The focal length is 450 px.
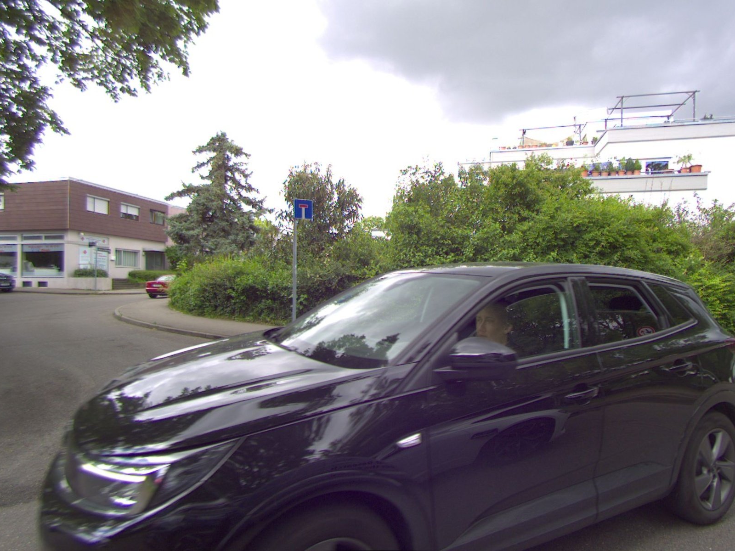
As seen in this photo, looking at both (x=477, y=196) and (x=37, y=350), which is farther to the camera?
(x=477, y=196)

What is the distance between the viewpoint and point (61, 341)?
31.4ft

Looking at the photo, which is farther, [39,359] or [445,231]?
[445,231]

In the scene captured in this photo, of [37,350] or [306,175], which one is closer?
[37,350]

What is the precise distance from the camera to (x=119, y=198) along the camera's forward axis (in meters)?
34.7

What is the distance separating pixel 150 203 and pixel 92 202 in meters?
5.67

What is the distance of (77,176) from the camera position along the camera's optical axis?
31051mm

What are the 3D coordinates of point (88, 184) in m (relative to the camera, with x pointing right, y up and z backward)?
(-19.38, 6.08, -32.18)

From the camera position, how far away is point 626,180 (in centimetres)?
1787

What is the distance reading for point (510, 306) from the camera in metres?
2.38

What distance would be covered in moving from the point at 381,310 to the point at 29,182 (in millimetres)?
36515

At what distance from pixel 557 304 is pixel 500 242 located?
851cm

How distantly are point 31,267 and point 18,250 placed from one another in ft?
4.84

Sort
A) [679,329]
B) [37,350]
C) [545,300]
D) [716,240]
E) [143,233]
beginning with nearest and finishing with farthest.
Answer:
[545,300], [679,329], [37,350], [716,240], [143,233]

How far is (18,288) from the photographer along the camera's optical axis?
27726mm

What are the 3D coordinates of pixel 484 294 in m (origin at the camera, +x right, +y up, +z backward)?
(0.98, -0.15, -3.72)

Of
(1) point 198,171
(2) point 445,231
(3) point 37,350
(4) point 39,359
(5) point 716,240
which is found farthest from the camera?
(1) point 198,171

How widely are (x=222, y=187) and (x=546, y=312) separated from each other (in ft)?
68.9

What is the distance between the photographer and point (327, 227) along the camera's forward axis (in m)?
16.1

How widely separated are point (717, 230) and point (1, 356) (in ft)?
53.9

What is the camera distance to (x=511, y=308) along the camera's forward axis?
7.32 feet

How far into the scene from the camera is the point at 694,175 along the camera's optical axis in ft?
56.8

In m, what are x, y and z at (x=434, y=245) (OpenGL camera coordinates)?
(1.62, 0.68, -10.81)
